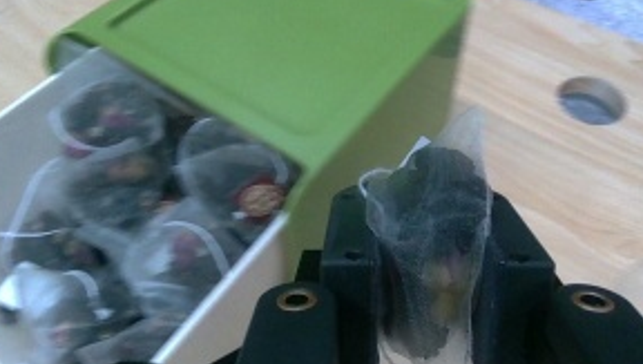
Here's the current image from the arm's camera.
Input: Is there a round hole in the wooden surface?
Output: Yes, there is a round hole in it.
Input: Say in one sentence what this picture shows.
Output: A black gripper holds a see-through mesh bag with dark contents, next to an open green container full of similar bags.
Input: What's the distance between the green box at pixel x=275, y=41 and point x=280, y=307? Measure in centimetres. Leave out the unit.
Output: 16.7
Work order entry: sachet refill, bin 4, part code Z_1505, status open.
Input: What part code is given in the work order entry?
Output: Z_1505
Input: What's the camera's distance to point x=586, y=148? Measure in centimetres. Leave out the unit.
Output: 32.0
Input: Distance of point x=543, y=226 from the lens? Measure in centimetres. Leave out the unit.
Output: 29.0
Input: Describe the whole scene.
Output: A green container with a pale open drawer or tray sits on a light wooden surface, and the tray is filled with mesh bags that look like tea bags. In front, a black gripper holds one more of these bags between its jaws. The wooden surface has a round hole in it, and a bit of something bluish shows in the top right corner.
